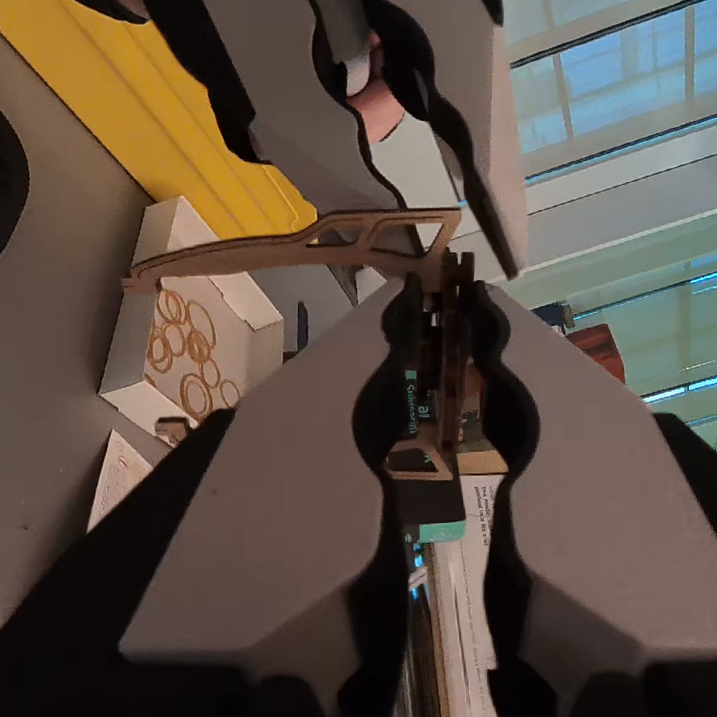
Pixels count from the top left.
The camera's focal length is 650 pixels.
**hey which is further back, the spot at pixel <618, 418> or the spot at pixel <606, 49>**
The spot at pixel <606, 49>.

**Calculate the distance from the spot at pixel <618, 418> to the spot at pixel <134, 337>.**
16.0 inches.

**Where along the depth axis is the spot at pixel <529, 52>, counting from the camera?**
120.3 inches.

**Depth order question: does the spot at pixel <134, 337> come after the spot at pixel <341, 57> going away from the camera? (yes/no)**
Yes.

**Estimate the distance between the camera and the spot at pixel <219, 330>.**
23.8 inches.

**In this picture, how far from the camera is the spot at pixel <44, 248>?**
16.9 inches.

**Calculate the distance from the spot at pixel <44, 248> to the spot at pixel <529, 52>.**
125.5 inches.

